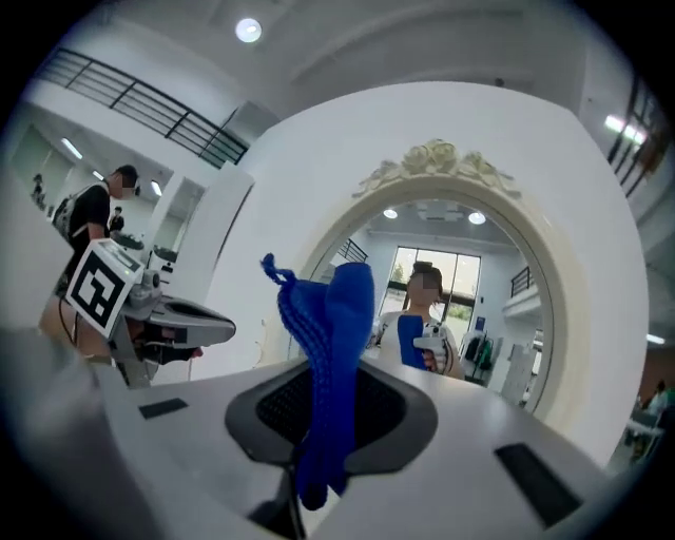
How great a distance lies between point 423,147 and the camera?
0.226m

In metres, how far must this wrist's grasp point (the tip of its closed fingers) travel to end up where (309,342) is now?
0.022

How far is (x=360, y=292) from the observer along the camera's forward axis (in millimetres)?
99

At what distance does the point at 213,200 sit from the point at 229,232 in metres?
0.232

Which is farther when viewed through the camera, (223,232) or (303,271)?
(223,232)

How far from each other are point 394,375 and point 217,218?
1194 millimetres

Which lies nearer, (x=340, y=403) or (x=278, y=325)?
(x=340, y=403)

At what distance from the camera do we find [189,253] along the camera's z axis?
764mm

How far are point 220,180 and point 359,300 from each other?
1.218 meters

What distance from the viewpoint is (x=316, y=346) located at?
0.288 feet

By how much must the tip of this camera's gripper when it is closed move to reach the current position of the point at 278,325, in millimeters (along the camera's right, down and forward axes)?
(-119, 62, 217)

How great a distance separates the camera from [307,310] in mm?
97

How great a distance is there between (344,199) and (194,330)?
13.46 inches

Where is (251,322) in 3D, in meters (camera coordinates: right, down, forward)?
(-0.241, 0.141, 0.405)

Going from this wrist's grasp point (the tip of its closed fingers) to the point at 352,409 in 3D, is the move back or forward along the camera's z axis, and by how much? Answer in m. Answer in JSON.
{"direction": "back", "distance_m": 0.036}

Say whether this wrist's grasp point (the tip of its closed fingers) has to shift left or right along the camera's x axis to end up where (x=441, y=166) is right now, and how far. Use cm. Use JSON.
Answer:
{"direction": "right", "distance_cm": 18.5}

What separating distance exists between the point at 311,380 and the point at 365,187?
33.1 cm

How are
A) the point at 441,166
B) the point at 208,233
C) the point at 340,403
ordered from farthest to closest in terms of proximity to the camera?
the point at 208,233
the point at 441,166
the point at 340,403

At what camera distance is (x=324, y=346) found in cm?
8.6

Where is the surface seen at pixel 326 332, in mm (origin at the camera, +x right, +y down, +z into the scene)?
(-6, 35, 89)

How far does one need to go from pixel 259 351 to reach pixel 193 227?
930 mm

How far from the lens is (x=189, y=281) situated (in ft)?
2.566

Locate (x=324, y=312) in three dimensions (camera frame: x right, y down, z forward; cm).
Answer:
(-0.8, 2.5, 9.5)

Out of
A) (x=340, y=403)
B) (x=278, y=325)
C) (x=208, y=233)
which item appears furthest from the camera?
(x=208, y=233)

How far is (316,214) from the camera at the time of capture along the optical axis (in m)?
0.383

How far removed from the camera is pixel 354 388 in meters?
0.075
